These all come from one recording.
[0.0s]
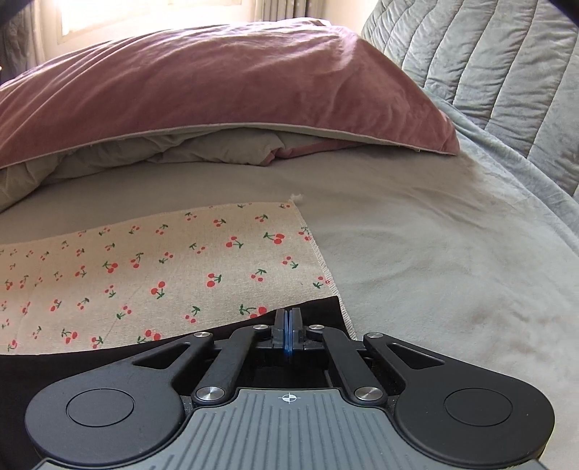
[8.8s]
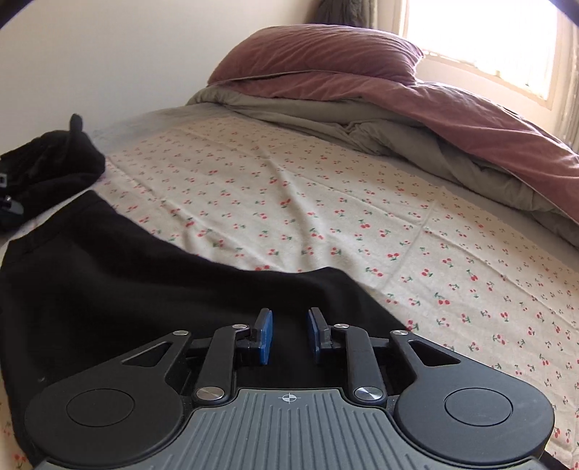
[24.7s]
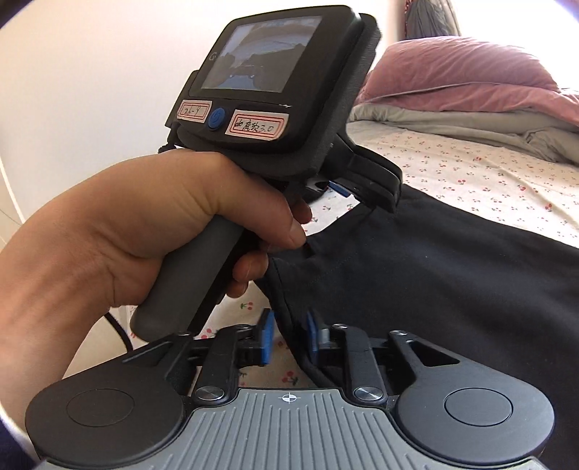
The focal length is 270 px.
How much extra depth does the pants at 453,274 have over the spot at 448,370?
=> 0.100 meters
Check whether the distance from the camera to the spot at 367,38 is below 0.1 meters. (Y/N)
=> Y
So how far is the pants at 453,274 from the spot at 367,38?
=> 0.153 meters
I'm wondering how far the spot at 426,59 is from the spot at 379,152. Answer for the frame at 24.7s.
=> 0.425 meters
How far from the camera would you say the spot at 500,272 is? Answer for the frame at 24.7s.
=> 0.149 meters
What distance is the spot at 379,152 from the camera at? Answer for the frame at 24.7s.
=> 0.503 meters
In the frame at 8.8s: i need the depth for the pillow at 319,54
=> 0.552 meters
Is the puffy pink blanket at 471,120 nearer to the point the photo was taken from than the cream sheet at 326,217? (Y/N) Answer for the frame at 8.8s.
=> N
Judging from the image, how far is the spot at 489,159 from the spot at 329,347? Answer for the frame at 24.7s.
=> 0.516 meters
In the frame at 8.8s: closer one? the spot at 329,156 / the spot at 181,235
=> The spot at 181,235
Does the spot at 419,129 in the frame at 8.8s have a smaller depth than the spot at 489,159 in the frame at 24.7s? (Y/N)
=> N
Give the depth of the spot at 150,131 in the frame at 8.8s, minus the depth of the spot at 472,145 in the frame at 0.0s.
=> 0.079 meters
